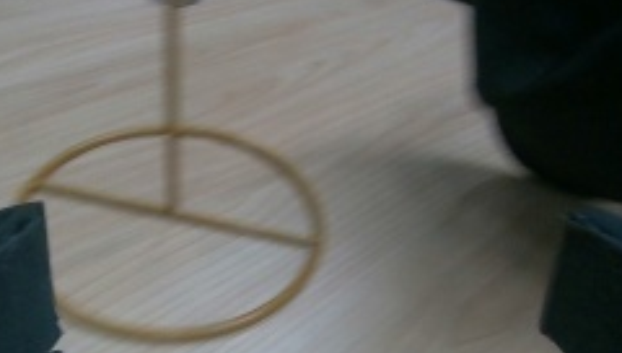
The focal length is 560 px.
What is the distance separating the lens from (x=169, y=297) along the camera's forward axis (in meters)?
0.250

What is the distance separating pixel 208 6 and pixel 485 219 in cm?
32.3

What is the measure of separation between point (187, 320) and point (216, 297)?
19 millimetres

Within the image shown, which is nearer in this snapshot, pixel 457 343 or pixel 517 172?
pixel 457 343

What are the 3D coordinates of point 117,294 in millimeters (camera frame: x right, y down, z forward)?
(-88, 54, 245)

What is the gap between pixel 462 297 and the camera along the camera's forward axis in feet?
0.923

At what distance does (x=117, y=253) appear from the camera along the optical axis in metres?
0.265

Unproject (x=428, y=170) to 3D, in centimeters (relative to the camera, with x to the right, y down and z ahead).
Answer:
(7.3, -0.3, 36.5)

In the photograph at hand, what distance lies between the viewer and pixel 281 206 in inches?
12.28

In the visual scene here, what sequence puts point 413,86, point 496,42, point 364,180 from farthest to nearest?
point 413,86 → point 364,180 → point 496,42

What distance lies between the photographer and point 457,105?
43.7cm

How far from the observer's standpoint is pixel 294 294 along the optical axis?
26.3cm

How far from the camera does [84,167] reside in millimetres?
313

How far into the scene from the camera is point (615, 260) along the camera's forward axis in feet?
0.270

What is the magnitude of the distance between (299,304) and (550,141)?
153 millimetres

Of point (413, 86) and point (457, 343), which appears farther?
point (413, 86)

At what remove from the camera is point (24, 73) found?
383 mm

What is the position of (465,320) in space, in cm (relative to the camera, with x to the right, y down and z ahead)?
(7.2, 6.8, 27.0)

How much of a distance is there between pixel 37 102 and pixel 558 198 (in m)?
0.336

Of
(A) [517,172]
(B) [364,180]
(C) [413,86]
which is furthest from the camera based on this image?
(C) [413,86]

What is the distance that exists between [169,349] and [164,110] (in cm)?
19.0

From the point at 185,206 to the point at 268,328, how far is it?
0.089 meters

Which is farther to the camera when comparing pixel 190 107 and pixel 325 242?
pixel 190 107
